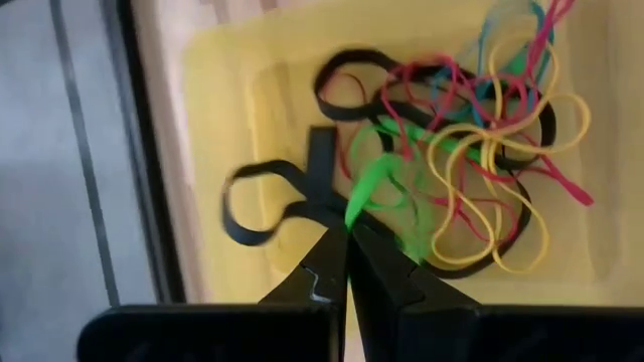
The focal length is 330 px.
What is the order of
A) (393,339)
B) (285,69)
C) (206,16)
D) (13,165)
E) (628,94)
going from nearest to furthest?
(393,339), (628,94), (285,69), (206,16), (13,165)

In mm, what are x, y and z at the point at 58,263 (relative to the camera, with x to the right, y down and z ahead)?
(-1311, 396, 1588)

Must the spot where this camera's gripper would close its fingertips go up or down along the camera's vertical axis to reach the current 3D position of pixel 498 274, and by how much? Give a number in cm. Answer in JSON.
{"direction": "down", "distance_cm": 4.0}

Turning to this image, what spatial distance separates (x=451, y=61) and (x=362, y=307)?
161 millimetres

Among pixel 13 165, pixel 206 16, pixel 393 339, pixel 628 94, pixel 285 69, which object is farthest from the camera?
pixel 13 165

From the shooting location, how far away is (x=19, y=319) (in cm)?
175.6

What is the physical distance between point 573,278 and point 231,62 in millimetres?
283

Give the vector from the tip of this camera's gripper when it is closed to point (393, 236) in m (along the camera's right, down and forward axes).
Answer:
(0.038, 0.018, 0.116)

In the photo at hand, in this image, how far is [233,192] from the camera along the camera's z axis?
0.820 ft

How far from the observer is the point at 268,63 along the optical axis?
9.81 inches

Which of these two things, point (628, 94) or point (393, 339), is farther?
point (628, 94)

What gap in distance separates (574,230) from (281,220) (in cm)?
18.7

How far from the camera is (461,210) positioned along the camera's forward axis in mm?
210

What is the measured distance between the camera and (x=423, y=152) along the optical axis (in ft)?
0.676

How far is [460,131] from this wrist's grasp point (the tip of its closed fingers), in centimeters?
11.7

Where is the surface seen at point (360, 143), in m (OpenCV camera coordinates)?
(0.025, -0.029, 0.230)

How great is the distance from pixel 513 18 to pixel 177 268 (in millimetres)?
314

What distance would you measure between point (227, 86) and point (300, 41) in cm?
7.0

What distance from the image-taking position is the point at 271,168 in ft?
0.801

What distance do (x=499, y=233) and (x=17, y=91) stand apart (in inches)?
82.39

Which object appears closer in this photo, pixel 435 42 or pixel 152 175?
pixel 435 42

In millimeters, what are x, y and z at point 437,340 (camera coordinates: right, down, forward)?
(16, 22, 45)

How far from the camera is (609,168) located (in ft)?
0.613

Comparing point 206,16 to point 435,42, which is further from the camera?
point 206,16

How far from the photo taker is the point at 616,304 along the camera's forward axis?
19.3 cm

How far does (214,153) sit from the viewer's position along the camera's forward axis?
0.275m

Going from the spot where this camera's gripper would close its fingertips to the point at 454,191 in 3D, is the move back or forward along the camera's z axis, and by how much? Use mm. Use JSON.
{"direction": "forward", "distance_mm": 92}
